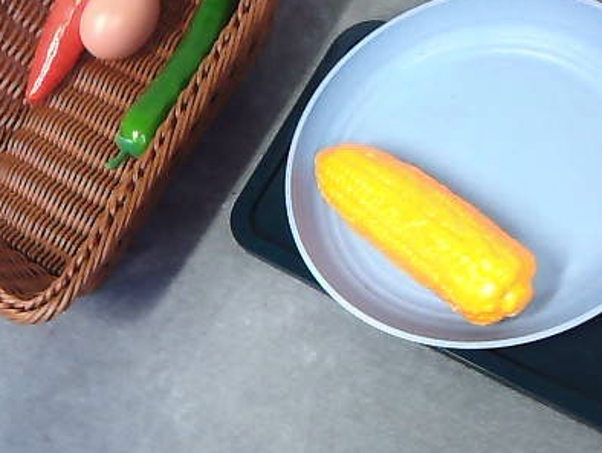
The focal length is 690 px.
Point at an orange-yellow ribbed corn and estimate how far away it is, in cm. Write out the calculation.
Position in the image: (425, 227)
Opposite edges: (327, 149), (524, 306)
Span in the image = sqrt((524 - 327)^2 + (306 - 149)^2) = 252 px
Physical span ≈ 13.2 cm
Depth = focal length * physical span / span in the image = 690 * 13.2 / 252 = 36.1 cm
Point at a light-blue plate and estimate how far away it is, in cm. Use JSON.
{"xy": [530, 97], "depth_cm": 37.4}
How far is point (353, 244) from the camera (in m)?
0.378
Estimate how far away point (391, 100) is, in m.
0.397
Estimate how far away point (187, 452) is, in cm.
39.1
